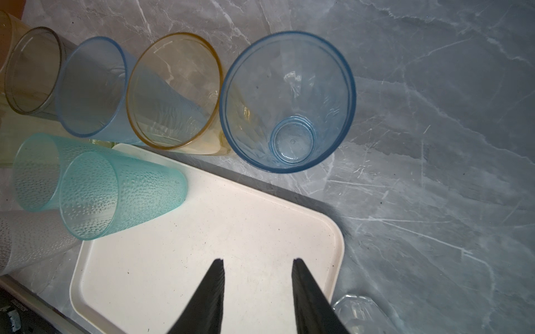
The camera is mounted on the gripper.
- Is the tray seen at <140, 270> less or more of a hazard to an arm working on the left side of the view than to one on the right?
(a) less
(b) more
- b
- Would at least one of these be false in the camera view: 'the tall blue tumbler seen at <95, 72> is left of the gripper', 'the gripper is right of the tall blue tumbler'?
(a) no
(b) yes
- a
- Relative to the tall blue tumbler, is a rightward gripper move in the camera view a move toward or away from it?
(a) away from
(b) toward
- a
